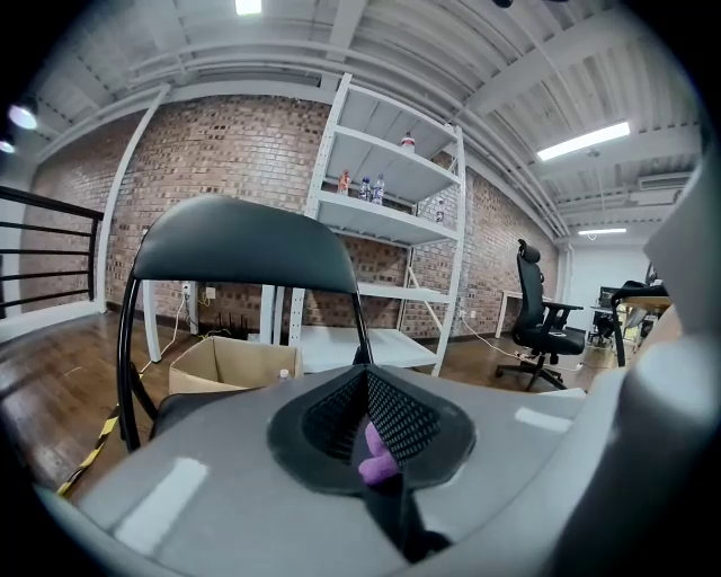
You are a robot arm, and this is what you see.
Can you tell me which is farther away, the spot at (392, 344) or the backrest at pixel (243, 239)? The spot at (392, 344)
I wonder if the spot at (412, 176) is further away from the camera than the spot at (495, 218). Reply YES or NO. NO
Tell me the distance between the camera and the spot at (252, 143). 109.3 cm
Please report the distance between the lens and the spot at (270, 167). 117.9 cm
